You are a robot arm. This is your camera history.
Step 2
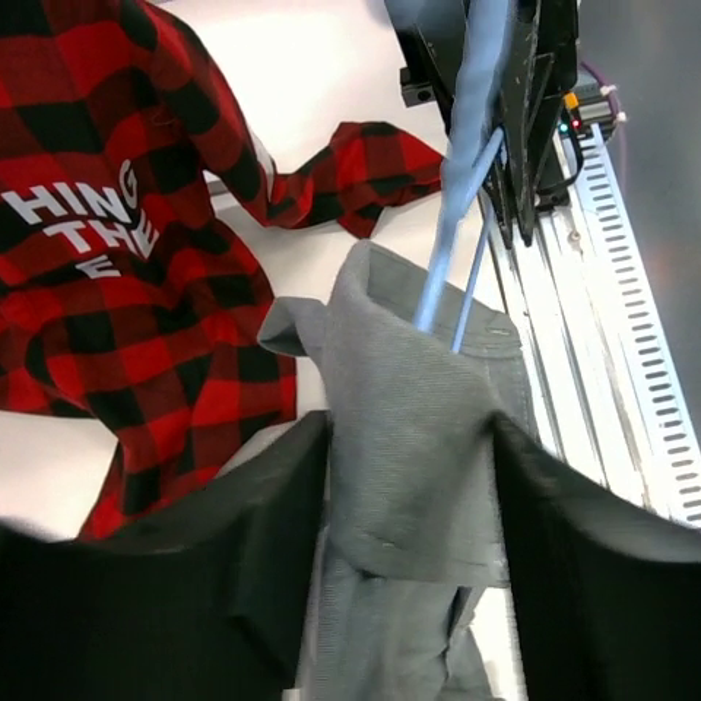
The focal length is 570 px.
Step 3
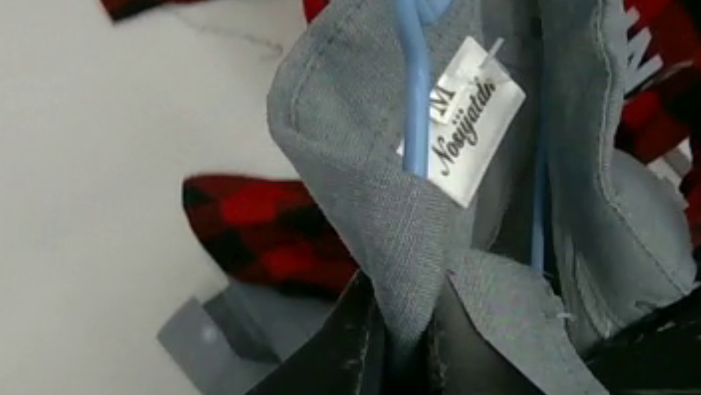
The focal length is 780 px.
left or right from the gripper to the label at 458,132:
Right.
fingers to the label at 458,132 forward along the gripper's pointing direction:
4.0 centimeters.
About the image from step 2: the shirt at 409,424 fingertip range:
1.4 centimeters.
